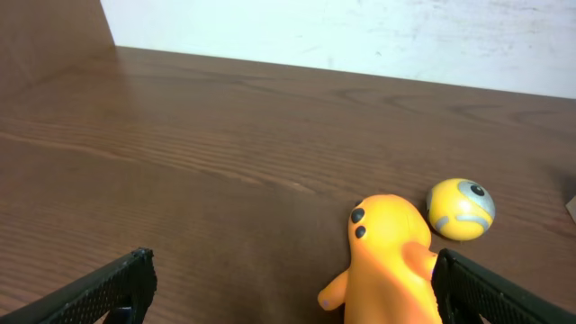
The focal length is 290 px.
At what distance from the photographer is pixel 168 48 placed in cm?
64.8

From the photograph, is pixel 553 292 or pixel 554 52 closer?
pixel 553 292

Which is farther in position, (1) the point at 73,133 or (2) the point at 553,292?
(1) the point at 73,133

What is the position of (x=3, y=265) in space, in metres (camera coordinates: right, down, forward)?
(-0.248, 0.089, 0.250)

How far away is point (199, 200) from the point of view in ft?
1.03

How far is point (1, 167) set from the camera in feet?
1.13

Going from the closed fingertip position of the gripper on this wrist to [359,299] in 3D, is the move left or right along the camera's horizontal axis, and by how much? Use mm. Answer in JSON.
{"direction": "right", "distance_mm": 48}

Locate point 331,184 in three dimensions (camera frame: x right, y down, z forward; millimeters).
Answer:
(48, 25, 341)

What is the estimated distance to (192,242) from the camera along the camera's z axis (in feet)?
0.90

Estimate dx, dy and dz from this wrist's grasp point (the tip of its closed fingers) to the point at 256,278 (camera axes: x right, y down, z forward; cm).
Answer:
(-2.7, 6.5, 15.4)

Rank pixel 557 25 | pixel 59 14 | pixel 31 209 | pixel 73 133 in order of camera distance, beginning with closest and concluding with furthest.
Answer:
pixel 31 209, pixel 73 133, pixel 557 25, pixel 59 14

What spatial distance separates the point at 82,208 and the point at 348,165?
11.83 inches

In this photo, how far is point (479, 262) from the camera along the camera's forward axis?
0.27 metres

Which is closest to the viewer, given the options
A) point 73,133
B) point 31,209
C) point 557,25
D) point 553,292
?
point 553,292

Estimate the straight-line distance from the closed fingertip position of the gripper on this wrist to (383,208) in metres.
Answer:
0.15

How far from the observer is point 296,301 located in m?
0.23

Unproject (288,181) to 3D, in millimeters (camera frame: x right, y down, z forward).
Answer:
(-2, 22, 341)

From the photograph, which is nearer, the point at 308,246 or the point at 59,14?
the point at 308,246

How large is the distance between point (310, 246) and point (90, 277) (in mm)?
220

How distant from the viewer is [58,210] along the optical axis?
0.30 m

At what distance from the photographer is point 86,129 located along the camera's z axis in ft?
1.35

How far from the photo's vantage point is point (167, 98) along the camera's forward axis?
485 mm

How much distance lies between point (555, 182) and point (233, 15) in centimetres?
58.0

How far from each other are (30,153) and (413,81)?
622mm

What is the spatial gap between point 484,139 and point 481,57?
19.5 cm

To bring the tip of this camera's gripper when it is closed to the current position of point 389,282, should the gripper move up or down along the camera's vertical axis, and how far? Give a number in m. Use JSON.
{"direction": "down", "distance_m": 0.043}

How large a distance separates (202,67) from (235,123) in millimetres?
226
